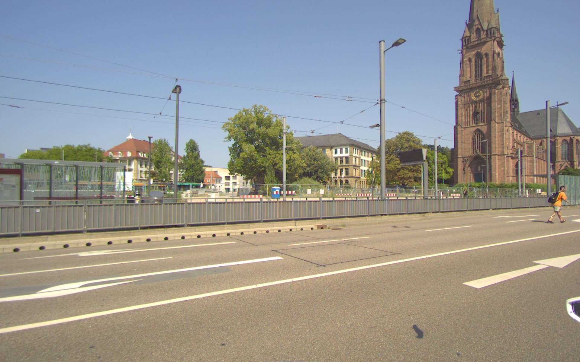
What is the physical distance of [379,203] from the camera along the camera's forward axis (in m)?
15.1

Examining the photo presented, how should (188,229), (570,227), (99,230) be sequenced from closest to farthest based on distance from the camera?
1. (99,230)
2. (188,229)
3. (570,227)

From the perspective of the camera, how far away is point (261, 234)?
9903mm

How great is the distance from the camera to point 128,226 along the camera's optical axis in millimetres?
9663

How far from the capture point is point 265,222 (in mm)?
11561

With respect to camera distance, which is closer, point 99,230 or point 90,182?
point 99,230

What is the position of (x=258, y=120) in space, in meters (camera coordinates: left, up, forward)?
(7.85, 14.10, 69.76)

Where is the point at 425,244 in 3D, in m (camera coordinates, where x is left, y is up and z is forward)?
(-3.41, -1.51, 7.59)

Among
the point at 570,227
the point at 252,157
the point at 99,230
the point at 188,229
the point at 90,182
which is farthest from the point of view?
the point at 252,157

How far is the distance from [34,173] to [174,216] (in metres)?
12.3

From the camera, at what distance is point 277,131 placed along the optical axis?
6706cm

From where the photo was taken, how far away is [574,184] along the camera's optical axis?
1123 inches

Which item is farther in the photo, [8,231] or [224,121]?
[224,121]

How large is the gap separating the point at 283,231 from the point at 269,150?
57674 millimetres

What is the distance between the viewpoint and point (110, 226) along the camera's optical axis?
903 centimetres

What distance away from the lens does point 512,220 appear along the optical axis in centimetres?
1366

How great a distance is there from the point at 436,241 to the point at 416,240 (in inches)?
20.0

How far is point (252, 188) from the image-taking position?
72.6m

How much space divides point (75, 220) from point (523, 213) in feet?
73.7

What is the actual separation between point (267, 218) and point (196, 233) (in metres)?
3.22

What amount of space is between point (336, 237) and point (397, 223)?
5.41 metres

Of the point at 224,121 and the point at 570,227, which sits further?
the point at 224,121

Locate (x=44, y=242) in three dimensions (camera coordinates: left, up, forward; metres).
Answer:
(6.50, -1.50, 7.79)
